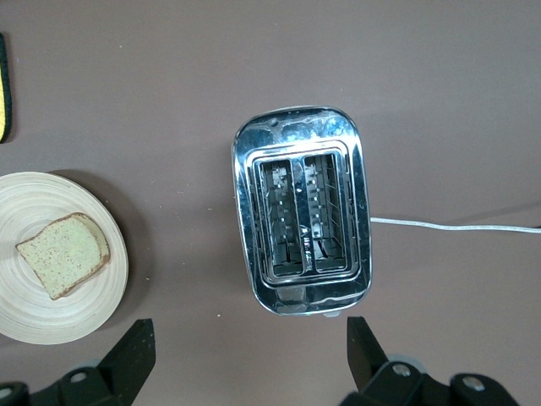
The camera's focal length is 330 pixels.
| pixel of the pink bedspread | can't see any pink bedspread |
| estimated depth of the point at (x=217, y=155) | 55.6 cm |
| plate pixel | (x=34, y=318) |
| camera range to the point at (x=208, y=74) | 53.9 cm |
